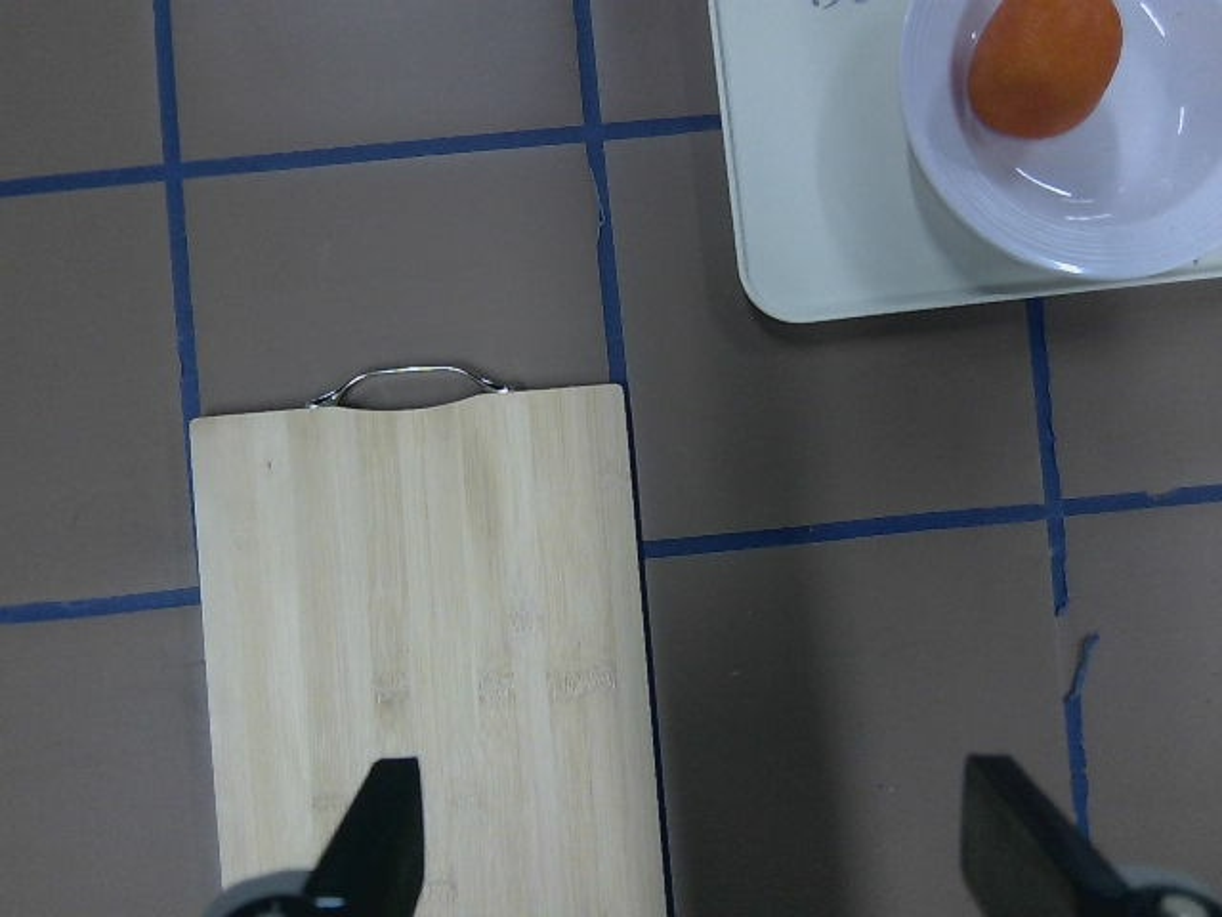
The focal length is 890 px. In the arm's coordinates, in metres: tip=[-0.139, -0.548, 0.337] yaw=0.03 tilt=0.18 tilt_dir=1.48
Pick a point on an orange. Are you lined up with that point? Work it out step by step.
Orange: pixel (1045, 56)
Going straight down, the gripper lands at: (632, 601)
Offset right in the image: about 0.210 m
Offset up in the image: about 0.271 m
Image right, in the arm's axes = (cos(yaw), sin(yaw)) = (cos(0.03), sin(0.03)) = (1.000, 0.030)
Image up, in the arm's axes = (-sin(yaw), cos(yaw)) = (-0.030, 1.000)
Move = offset right * image right + offset up * image up = 0.210 * (1.000, 0.030) + 0.271 * (-0.030, 1.000) = (0.202, 0.277) m
New position = tip + move = (-0.139, -0.548) + (0.202, 0.277) = (0.063, -0.271) m
Length of the move = sqrt(0.202^2 + 0.277^2) = 0.343 m
Lined up (within 0.02 m)? 0.343 >= 0.02, so no
